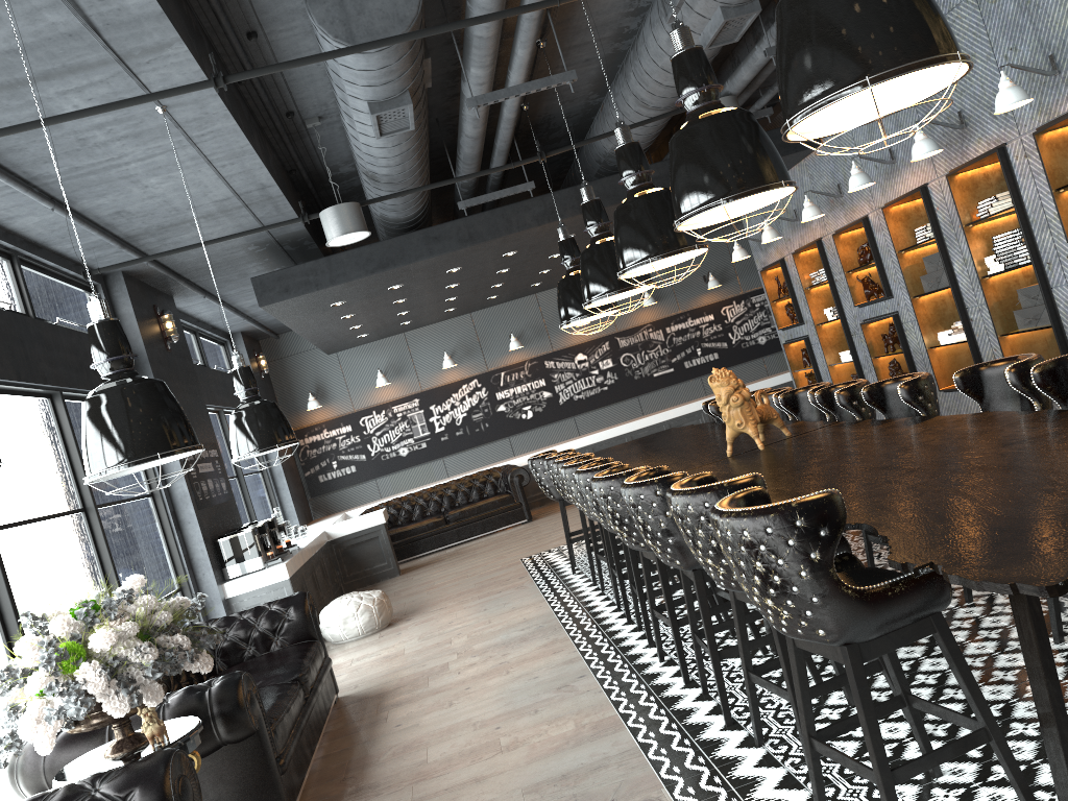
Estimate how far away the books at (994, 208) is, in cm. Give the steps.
Edge pixels: (977, 214), (1011, 201)
Real size ≈ 29.5 cm
Apparent size = √((1011 - 977)² + (214 - 201)²) = 36 px
Focal length ≈ 920 px
Depth = focal length × real size / apparent size = 920 × 29.5 / 36 = 753.9 cm
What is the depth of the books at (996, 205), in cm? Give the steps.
Edge pixels: (977, 210), (1011, 199)
Real size ≈ 28.4 cm
Apparent size = √((1011 - 977)² + (210 - 199)²) = 36 px
Depth = focal length × real size / apparent size = 920 × 28.4 / 36 = 725.8 cm
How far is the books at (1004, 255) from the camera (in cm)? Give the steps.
Edge pixels: (992, 255), (1019, 255)
Real size ≈ 21.5 cm
Apparent size = 1019 - 992 = 27 px
Depth = focal length × real size / apparent size = 920 × 21.5 / 27 = 732.6 cm
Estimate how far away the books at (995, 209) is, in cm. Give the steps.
Edge pixels: (976, 208), (1013, 208)
Real size ≈ 29.4 cm
Apparent size = 1013 - 976 = 37 px
Depth = focal length × real size / apparent size = 920 × 29.4 / 37 = 731.0 cm
